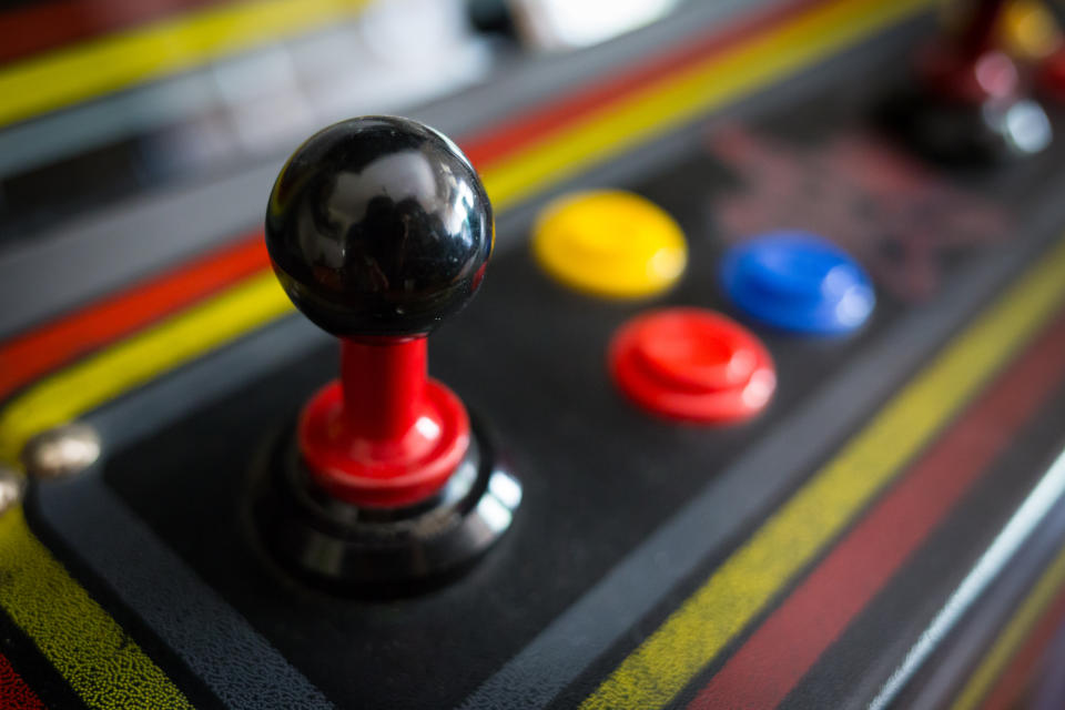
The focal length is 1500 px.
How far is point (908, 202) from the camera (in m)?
0.37
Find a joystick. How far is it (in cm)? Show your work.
Position in the image: (384, 406)
Endpoints: (377, 117), (381, 586)
Size in pixels = √((381 - 377)² + (586 - 117)²) = 469 px
Physical size ≈ 7.6 cm
Depth = focal length · physical size / size in pixels = 1500 · 7.6 / 469 = 24.3 cm
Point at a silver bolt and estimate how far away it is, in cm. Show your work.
Position in the image: (61, 452)
Endpoints: (22, 464), (99, 439)
Size in pixels = √((99 - 22)² + (464 - 439)²) = 81 px
Physical size ≈ 1.4 cm
Depth = focal length · physical size / size in pixels = 1500 · 1.4 / 81 = 25.9 cm
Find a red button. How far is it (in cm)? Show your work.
Position in the image: (692, 366)
Endpoints: (610, 348), (774, 384)
Size in pixels = √((774 - 610)² + (384 - 348)²) = 168 px
Physical size ≈ 3.3 cm
Depth = focal length · physical size / size in pixels = 1500 · 3.3 / 168 = 29.5 cm
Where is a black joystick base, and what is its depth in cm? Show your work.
Position in the image: (378, 533)
Endpoints: (252, 524), (511, 519)
Size in pixels = √((511 - 252)² + (524 - 519)²) = 259 px
Physical size ≈ 4.3 cm
Depth = focal length · physical size / size in pixels = 1500 · 4.3 / 259 = 24.9 cm
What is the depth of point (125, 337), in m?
0.28
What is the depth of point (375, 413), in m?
0.24
